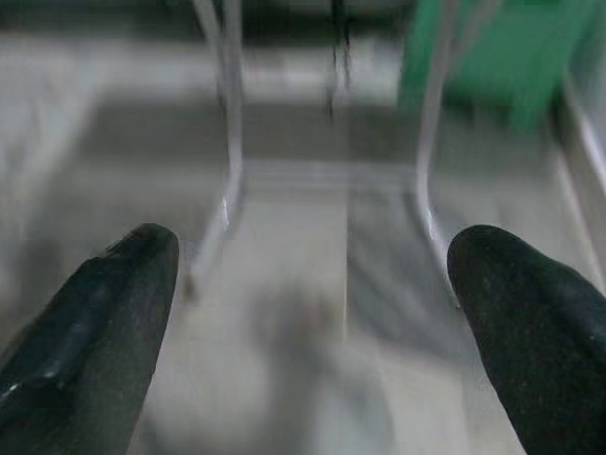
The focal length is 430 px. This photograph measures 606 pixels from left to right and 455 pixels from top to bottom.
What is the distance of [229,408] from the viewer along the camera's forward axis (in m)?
0.696

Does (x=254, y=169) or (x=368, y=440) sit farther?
(x=254, y=169)

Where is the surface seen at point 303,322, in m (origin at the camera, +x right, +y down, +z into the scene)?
(-0.001, 0.172, 0.777)

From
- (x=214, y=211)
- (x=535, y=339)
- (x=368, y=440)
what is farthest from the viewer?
(x=214, y=211)

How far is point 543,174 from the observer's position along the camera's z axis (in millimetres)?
970

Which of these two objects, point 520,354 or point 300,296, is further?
point 300,296

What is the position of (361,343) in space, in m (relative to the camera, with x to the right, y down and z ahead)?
(0.103, 0.204, 0.758)

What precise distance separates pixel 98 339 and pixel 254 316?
739 millimetres

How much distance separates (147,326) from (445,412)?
0.728 m

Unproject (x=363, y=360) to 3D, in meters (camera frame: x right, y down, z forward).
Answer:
(0.104, 0.229, 0.743)

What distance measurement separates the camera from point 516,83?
3.401ft

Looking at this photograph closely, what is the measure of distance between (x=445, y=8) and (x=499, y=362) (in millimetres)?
681

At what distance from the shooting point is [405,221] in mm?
888

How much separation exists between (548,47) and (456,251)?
1070 mm

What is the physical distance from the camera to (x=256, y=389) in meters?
0.714

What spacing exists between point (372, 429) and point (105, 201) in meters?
0.701

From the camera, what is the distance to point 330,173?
3.065ft

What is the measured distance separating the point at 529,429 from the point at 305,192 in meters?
0.861

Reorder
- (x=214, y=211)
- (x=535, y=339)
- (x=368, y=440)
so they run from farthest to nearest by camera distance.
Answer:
(x=214, y=211), (x=368, y=440), (x=535, y=339)

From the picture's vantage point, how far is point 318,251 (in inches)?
33.59

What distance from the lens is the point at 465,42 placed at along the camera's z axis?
0.681m

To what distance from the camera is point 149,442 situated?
668mm

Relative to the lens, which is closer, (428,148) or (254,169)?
(428,148)
